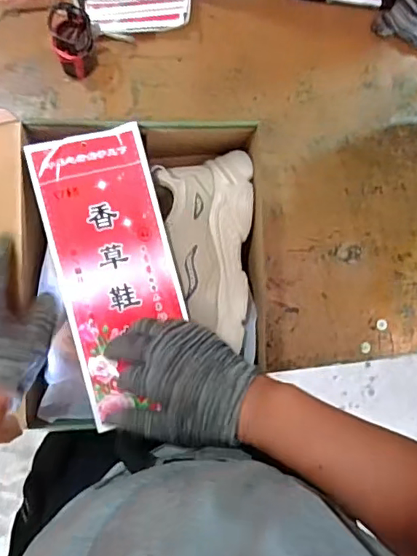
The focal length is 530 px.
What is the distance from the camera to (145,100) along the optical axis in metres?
0.689

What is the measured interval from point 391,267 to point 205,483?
1.481 ft

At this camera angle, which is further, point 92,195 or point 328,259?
point 328,259

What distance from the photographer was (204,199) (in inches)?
23.15

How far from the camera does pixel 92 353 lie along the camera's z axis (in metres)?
0.544

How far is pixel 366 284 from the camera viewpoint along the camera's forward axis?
2.345 ft

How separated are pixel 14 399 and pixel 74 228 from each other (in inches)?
6.99

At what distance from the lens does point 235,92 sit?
70.3 centimetres

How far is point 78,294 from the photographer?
53.9cm

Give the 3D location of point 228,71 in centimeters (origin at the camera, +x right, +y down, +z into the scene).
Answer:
(2.6, -27.2, 70.1)

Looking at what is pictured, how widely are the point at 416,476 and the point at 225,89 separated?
52.0 centimetres

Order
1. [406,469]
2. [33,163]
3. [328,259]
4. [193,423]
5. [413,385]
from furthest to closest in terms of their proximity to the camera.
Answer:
[413,385], [328,259], [33,163], [193,423], [406,469]

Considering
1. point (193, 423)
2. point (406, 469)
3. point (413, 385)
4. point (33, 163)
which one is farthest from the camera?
point (413, 385)

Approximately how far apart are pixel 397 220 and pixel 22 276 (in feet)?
1.614

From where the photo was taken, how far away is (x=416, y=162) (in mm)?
735

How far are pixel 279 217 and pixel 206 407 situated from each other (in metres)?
0.336

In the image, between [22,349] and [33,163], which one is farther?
[33,163]

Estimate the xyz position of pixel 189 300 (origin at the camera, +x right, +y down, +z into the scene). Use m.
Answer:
(-0.021, 0.025, 0.575)

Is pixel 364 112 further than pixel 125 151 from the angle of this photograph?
Yes

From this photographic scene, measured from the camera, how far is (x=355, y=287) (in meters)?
0.713

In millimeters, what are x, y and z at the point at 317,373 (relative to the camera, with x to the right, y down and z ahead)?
(303, 266, 1481)

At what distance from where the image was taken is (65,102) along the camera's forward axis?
0.670 m

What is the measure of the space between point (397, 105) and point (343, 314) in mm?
294
